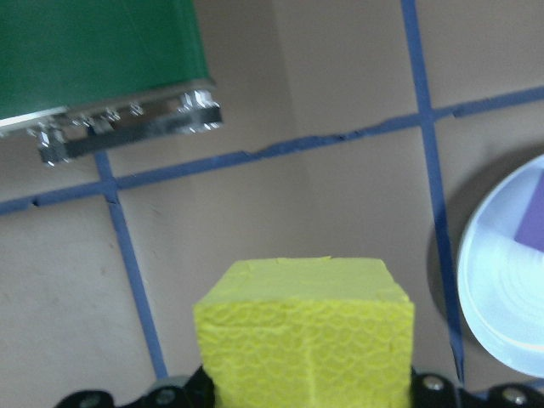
A string stretched from the point at 291,358 to the point at 451,289 would measure 9.6 inches.
The 3D distance between the point at 530,346 and the point at 196,392 comes to 12.7 inches.
The z-distance from the camera to the point at 451,289 is 12.6 inches.
The point at 291,358 has a depth from the camera of 4.7 inches.
From the viewpoint of this photo, the point at 196,392 is 4.3 inches away.
